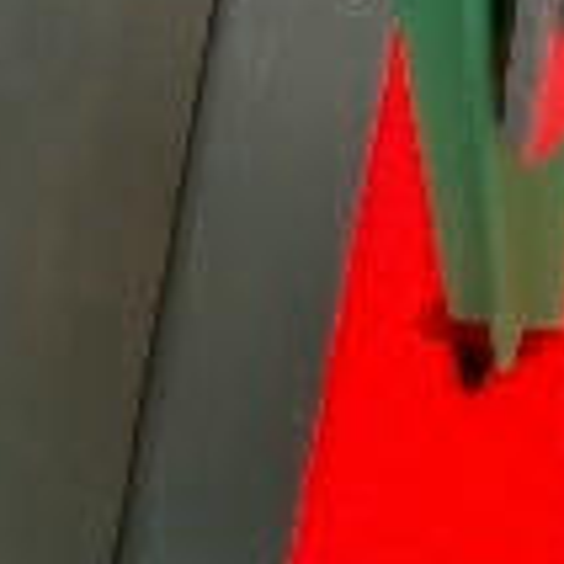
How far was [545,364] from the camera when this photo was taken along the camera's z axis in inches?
9.16

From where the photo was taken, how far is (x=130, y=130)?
331 millimetres

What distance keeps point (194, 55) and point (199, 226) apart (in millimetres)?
60

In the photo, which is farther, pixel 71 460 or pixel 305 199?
pixel 305 199

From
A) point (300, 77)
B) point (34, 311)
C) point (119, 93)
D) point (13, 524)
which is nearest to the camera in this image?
point (13, 524)

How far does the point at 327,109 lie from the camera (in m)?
0.35

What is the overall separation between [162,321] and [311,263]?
5.8cm

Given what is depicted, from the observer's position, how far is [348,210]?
32.7 cm

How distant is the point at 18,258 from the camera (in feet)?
0.96

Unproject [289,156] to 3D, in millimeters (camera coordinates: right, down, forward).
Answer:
(4, -39, 343)

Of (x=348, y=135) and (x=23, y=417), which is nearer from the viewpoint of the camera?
(x=23, y=417)

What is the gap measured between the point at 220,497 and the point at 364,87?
14.0 cm

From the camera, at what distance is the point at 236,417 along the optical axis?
0.997ft

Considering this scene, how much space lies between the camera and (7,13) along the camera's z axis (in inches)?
12.22

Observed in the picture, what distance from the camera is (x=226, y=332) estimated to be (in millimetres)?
318

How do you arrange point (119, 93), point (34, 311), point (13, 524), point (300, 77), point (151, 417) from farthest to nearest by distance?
1. point (300, 77)
2. point (119, 93)
3. point (151, 417)
4. point (34, 311)
5. point (13, 524)

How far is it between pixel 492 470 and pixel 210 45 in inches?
8.32

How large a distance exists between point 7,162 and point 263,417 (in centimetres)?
10.9

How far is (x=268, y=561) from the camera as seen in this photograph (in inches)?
11.11

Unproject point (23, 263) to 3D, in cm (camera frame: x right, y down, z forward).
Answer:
(-8.4, -0.5, 29.2)

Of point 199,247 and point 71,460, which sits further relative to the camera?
point 199,247

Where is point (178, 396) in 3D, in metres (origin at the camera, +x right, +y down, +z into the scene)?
(-0.036, 0.030, 0.312)

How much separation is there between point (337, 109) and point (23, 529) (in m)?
0.17
